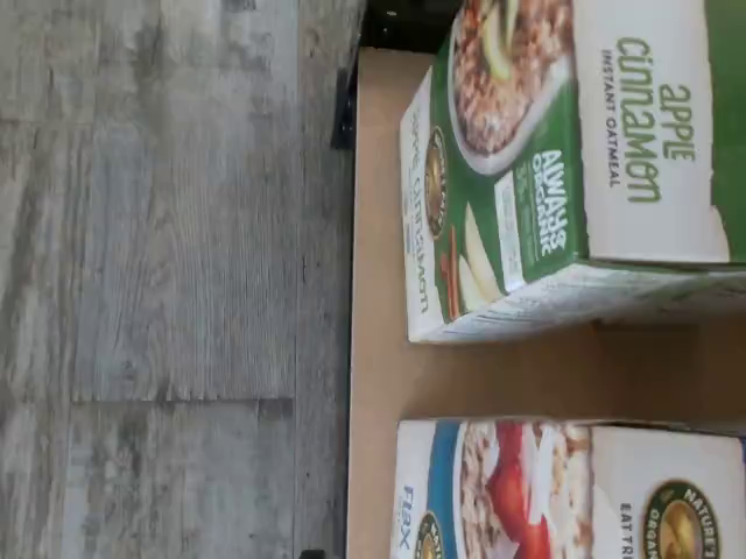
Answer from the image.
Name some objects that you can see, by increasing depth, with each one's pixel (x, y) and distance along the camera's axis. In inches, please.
green oatmeal box: [563, 162], 7.5 in
white oatmeal box: [486, 488], 9.2 in
brown cardboard box: [697, 375], 15.7 in

